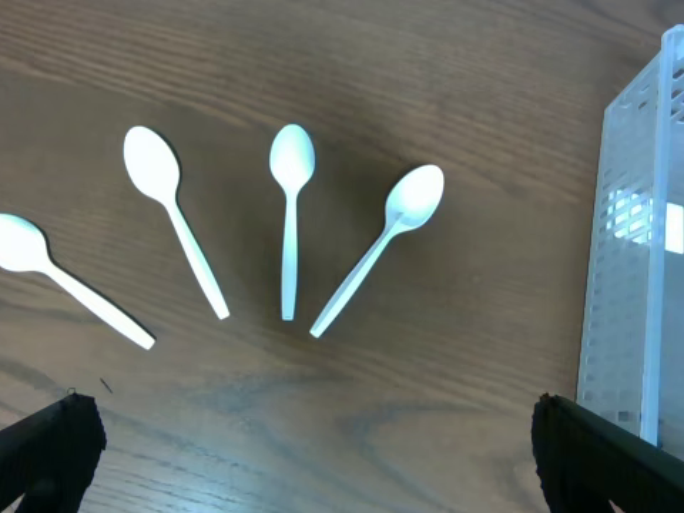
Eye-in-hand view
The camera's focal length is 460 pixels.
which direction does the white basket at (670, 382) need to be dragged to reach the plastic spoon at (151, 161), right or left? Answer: left
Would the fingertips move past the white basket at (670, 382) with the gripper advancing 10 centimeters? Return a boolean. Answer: false
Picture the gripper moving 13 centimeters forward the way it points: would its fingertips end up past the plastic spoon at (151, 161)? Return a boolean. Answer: false
